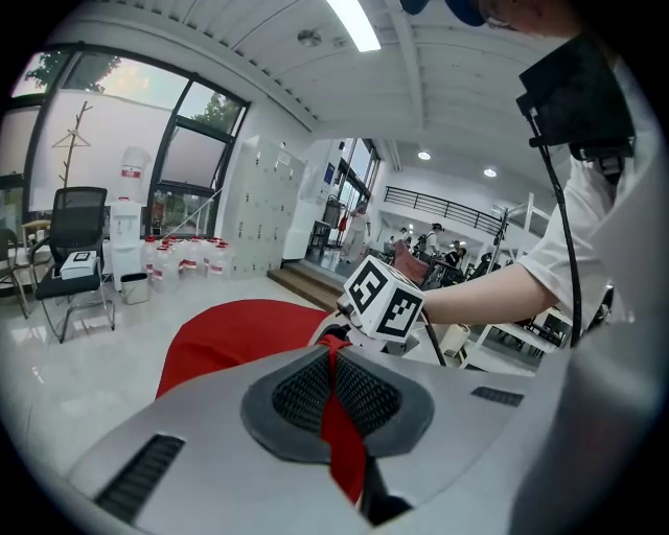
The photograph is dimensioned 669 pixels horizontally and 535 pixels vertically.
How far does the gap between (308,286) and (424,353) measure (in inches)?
65.20

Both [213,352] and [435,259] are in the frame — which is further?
[435,259]

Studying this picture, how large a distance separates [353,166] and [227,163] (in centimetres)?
401.1

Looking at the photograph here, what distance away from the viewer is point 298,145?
227.2 centimetres

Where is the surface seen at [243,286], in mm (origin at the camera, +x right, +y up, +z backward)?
(-1050, -195, -1797)

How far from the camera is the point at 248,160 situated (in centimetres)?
148.0

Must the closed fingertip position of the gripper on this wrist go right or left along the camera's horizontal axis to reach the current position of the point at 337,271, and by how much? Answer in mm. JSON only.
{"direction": "right", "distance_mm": 142}

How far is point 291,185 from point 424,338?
107.87 inches

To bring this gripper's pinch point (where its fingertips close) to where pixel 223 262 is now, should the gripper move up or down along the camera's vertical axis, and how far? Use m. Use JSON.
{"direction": "up", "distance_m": 0.149}

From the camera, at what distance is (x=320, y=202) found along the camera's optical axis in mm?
3375

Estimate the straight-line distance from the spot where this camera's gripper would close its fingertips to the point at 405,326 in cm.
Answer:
9.6

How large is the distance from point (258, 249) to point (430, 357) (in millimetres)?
2462

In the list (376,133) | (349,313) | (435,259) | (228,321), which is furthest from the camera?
(435,259)

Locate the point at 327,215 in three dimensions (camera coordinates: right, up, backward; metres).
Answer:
(-0.014, 1.358, -3.722)

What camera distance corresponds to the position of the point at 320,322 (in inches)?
20.00

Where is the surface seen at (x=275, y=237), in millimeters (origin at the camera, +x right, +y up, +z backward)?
(-767, 486, -2193)

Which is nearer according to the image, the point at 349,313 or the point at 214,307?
the point at 349,313

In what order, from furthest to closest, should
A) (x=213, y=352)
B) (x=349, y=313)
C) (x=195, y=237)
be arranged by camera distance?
(x=195, y=237)
(x=213, y=352)
(x=349, y=313)

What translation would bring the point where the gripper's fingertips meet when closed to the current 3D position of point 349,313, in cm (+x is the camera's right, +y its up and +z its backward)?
(2.3, -0.9, -11.0)

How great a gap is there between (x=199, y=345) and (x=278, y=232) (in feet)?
6.980

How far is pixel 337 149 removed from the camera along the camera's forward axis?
308.8 cm

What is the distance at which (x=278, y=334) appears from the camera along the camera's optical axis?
0.392m

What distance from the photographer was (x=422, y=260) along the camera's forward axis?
3199mm

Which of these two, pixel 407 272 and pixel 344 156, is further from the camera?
pixel 344 156

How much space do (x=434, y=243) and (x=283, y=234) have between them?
309.4 cm

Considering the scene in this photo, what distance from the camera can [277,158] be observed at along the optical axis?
1681mm

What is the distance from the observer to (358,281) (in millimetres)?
198
